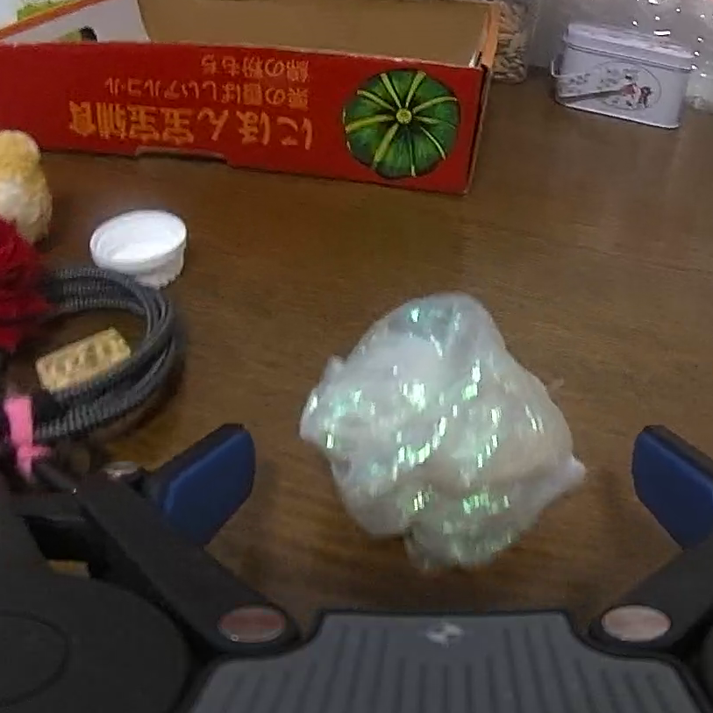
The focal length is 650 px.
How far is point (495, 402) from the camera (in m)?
0.131
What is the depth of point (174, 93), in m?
0.316
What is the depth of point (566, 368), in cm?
23.1
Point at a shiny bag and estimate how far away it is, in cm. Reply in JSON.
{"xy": [446, 428], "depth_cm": 13.2}
